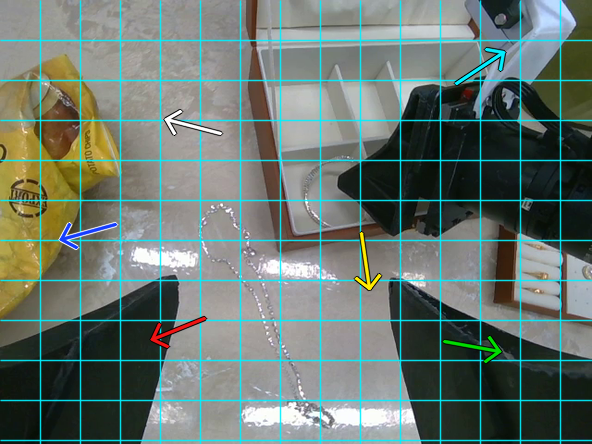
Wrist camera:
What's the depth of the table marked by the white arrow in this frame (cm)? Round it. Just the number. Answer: 34
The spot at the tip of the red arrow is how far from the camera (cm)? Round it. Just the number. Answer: 12
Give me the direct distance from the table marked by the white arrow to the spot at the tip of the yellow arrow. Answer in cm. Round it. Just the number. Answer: 25
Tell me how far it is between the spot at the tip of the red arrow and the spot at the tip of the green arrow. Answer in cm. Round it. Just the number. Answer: 10
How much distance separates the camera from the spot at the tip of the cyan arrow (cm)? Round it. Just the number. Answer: 19
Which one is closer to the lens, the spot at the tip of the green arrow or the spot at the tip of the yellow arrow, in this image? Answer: spot at the tip of the green arrow
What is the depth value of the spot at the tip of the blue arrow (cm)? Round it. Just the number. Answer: 25
